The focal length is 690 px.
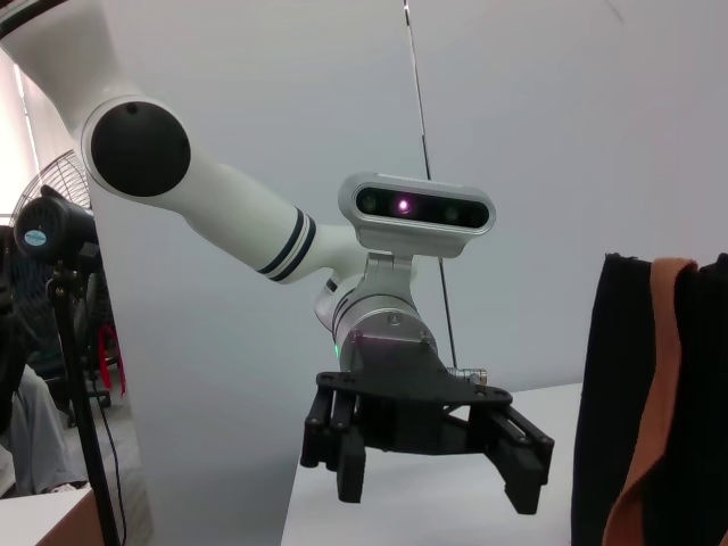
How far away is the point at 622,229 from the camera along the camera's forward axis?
804 millimetres

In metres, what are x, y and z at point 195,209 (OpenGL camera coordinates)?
(-0.118, 0.043, -0.462)

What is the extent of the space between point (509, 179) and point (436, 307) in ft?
0.563

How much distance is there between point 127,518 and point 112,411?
1133 millimetres

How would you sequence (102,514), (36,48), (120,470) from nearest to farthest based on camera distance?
(36,48), (102,514), (120,470)

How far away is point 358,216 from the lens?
16.68 inches

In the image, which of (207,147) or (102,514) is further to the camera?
(102,514)

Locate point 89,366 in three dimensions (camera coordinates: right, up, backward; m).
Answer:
(-0.758, -0.248, -1.864)

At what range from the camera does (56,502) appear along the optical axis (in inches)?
50.63

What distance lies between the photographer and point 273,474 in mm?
844

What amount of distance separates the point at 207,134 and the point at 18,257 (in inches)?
51.49

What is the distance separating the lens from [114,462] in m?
2.415

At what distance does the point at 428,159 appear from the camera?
2.600 ft

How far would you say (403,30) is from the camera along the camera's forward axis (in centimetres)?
77.3

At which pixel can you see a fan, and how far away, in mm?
[51, 222], 1481 mm

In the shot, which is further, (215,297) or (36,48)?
(215,297)

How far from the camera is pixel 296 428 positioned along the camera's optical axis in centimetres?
83.7

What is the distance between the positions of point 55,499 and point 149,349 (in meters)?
0.658

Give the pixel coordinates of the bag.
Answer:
[626,387]
